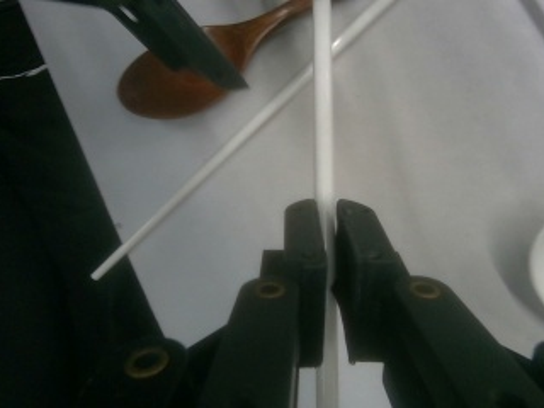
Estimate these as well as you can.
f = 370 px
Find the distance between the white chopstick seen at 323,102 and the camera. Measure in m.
I'd say 0.095 meters.
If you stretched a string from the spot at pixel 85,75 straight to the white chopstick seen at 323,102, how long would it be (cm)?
They're about 16.0 centimeters apart.
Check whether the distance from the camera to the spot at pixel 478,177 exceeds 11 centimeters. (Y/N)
Y.
